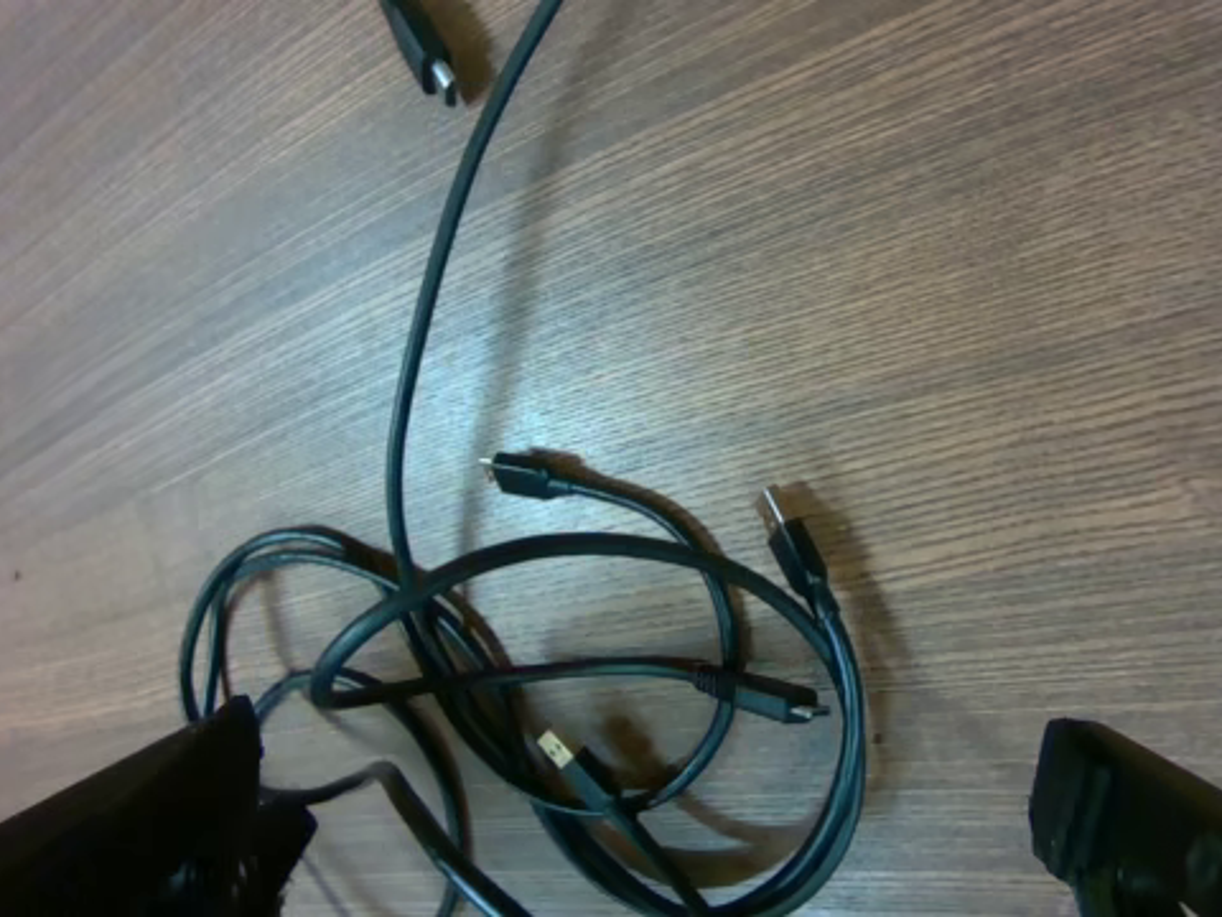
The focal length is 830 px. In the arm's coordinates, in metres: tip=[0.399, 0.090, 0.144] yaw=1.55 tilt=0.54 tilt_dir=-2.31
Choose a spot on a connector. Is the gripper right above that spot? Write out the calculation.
Connector: at (523, 475)
Where the gripper would land: (883, 539)
Error right in the picture: about -0.116 m
Error up in the picture: about 0.014 m
Picture right, in the arm's axes = (cos(yaw), sin(yaw)) = (cos(1.55), sin(1.55)) = (0.021, 1.000)
Picture up, in the arm's axes = (-sin(yaw), cos(yaw)) = (-1.000, 0.021)
Move = error right * picture right + error up * picture up = -0.116 * (0.021, 1.000) + 0.014 * (-1.000, 0.021) = (-0.016, -0.116) m
Goal = tip + move = (0.399, 0.090) + (-0.016, -0.116) = (0.383, -0.026) m
Length of the move = sqrt((-0.016)^2 + (-0.116)^2) = 0.117 m
Lined up (within 0.02 m)? 0.117 >= 0.02, so no
